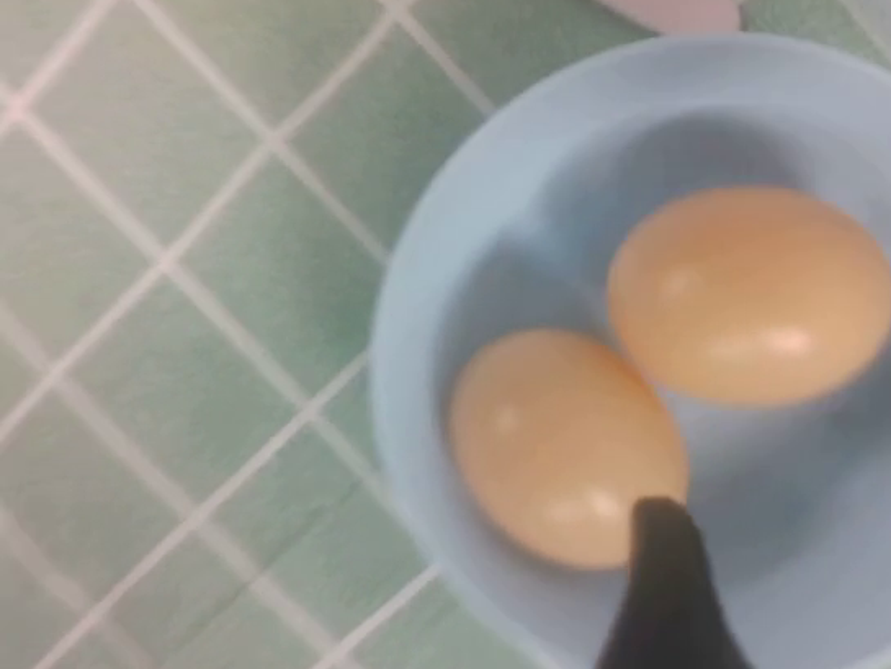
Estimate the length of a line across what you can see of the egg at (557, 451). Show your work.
Real size ≈ 4.4 cm
Edges: (489, 520), (638, 371)
Size in pixels = √((638 - 489)² + (520 - 371)²) = 211 px
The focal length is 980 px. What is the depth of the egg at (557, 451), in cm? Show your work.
Distance from the camera = focal length × real size / size in pixels = 980 × 4.4 / 211 = 20.4 cm
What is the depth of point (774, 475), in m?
0.226
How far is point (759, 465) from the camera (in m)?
0.227
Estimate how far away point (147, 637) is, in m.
0.259
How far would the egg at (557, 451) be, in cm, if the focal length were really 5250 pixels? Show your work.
Distance from the camera = focal length × real size / size in pixels = 5250 × 4.4 / 211 = 109.5 cm
